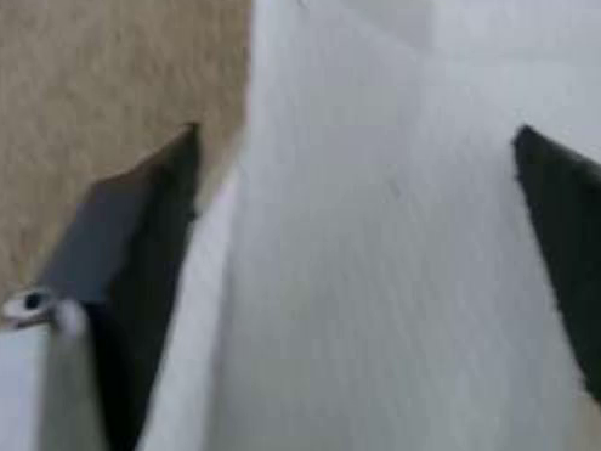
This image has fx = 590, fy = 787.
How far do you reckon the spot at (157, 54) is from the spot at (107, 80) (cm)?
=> About 1.7 cm.
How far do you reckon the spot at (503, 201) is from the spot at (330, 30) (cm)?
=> About 5.3 cm.
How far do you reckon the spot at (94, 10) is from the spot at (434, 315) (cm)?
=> About 14.1 cm.
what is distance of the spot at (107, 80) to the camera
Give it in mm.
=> About 182 mm.
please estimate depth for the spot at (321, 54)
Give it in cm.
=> About 14.5 cm.
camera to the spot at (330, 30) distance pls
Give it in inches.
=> About 5.8 in.
